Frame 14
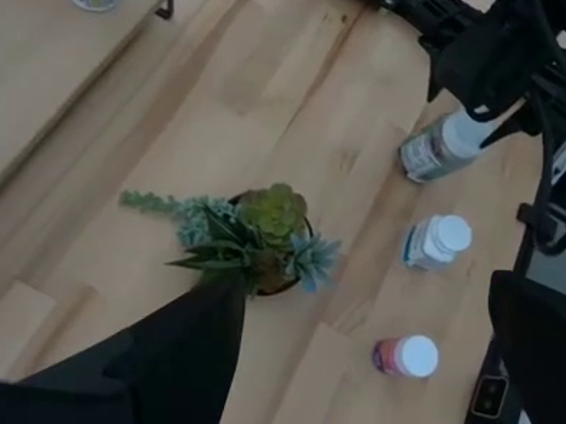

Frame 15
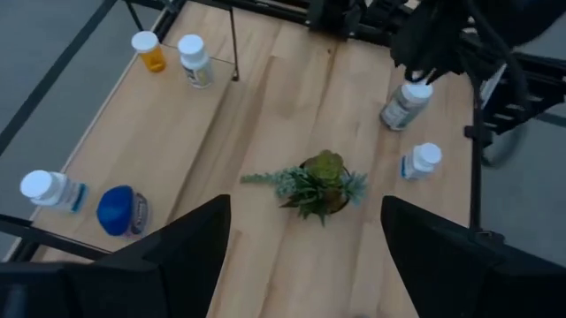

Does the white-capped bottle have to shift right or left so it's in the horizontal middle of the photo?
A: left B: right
B
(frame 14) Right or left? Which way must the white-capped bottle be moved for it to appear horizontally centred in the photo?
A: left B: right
A
